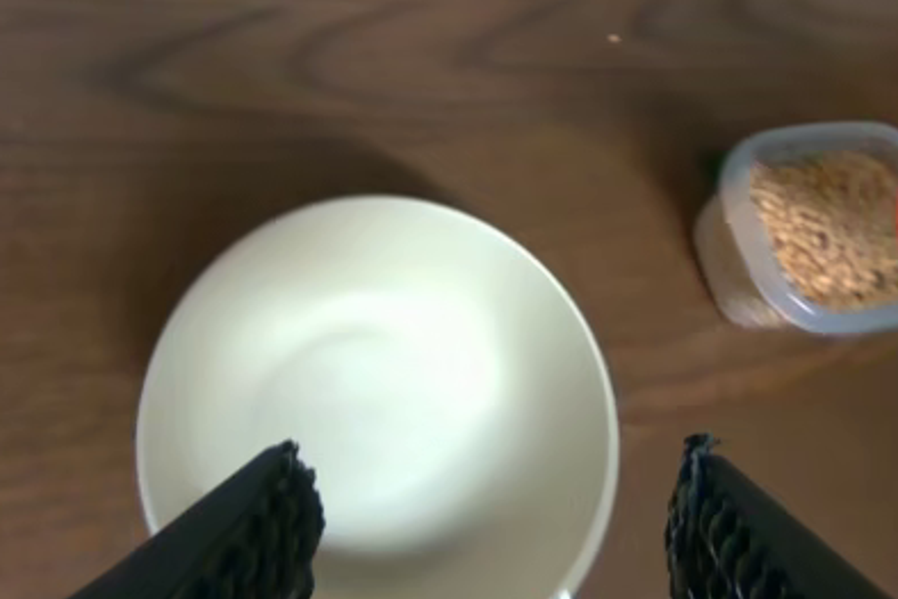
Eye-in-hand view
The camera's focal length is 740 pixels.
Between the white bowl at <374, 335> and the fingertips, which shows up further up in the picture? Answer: The white bowl at <374, 335>
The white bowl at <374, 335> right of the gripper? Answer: No
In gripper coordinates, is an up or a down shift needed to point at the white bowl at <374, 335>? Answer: Down
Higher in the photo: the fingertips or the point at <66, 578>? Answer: The fingertips
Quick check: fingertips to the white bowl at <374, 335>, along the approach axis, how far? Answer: Roughly 8.0 inches
